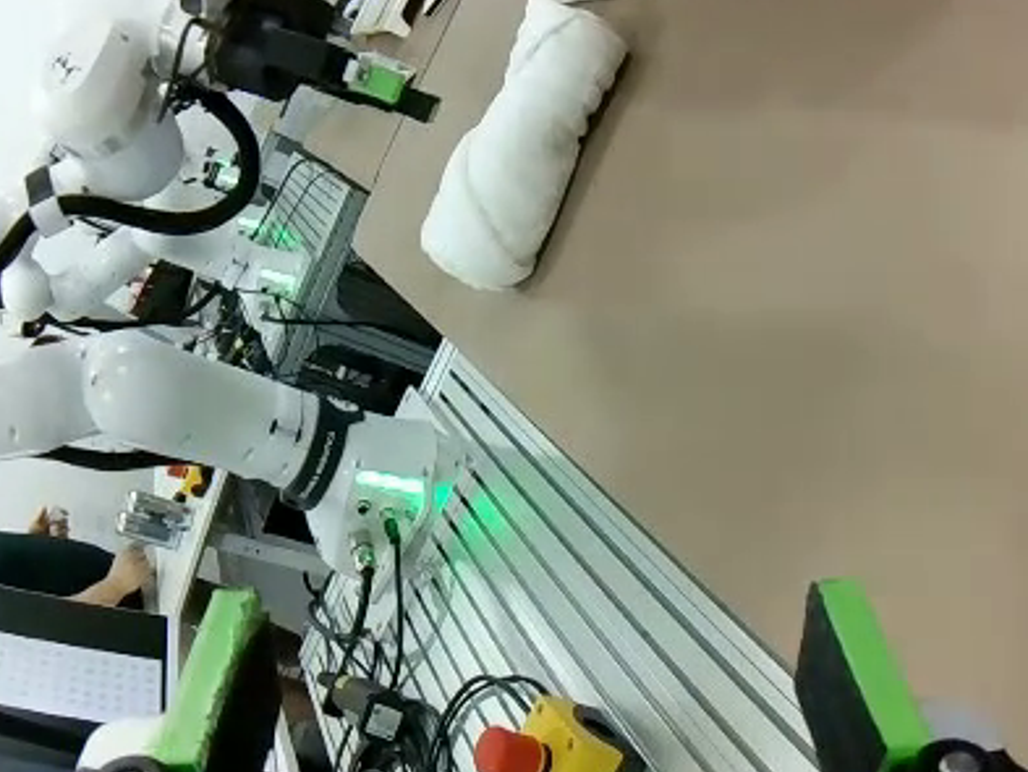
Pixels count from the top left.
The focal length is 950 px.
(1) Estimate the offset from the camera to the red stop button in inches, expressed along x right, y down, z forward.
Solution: -1.1, 10.3, 23.7
